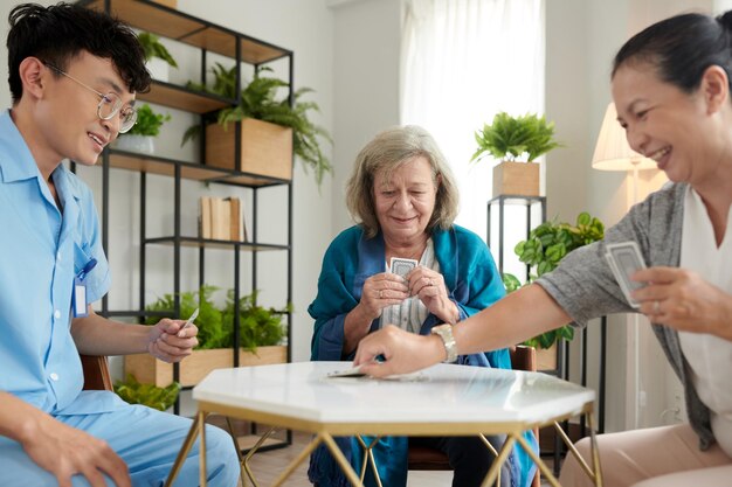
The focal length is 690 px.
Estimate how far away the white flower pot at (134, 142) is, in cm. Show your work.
Opposite edges: (114, 142), (154, 145)
Real size ≈ 20.9 cm
Size in the image = √((154 - 114)² + (145 - 142)²) = 40 px
Depth = focal length · real size / size in the image = 690 · 20.9 / 40 = 360.5 cm
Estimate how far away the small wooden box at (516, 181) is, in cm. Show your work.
Opposite edges: (492, 179), (540, 179)
Real size ≈ 26.3 cm
Size in the image = 540 - 492 = 48 px
Depth = focal length · real size / size in the image = 690 · 26.3 / 48 = 378.1 cm
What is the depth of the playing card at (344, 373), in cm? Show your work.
Opposite edges: (328, 375), (366, 375)
Real size ≈ 7.1 cm
Size in the image = 366 - 328 = 38 px
Depth = focal length · real size / size in the image = 690 · 7.1 / 38 = 128.9 cm
